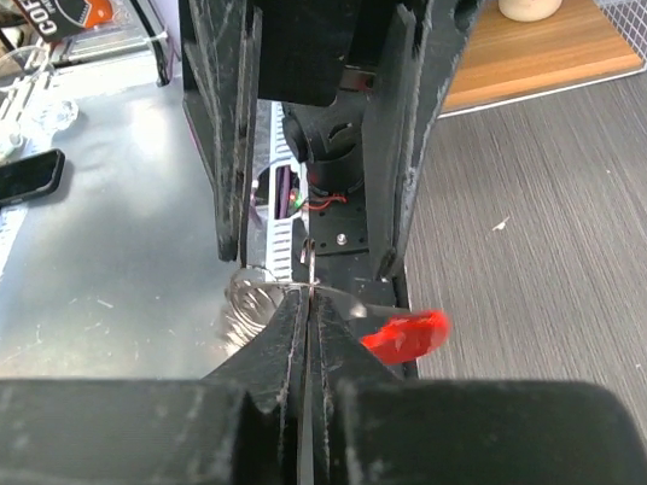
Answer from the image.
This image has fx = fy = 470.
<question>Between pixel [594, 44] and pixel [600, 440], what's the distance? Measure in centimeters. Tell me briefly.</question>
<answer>Straight line: 65.9 centimetres.</answer>
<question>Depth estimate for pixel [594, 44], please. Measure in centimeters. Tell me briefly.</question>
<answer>About 56.3 centimetres from the camera.</answer>
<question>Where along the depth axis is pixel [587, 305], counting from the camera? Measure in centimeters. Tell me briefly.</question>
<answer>Roughly 41.1 centimetres.</answer>
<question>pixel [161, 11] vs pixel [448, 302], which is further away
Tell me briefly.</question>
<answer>I'd go with pixel [161, 11].</answer>
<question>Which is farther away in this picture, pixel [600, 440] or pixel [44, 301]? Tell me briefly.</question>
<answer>Probably pixel [44, 301].</answer>
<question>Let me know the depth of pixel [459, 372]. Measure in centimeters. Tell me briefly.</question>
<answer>40.0 centimetres from the camera.</answer>
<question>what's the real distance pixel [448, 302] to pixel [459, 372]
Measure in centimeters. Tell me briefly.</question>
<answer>Estimated: 6.6 centimetres.</answer>
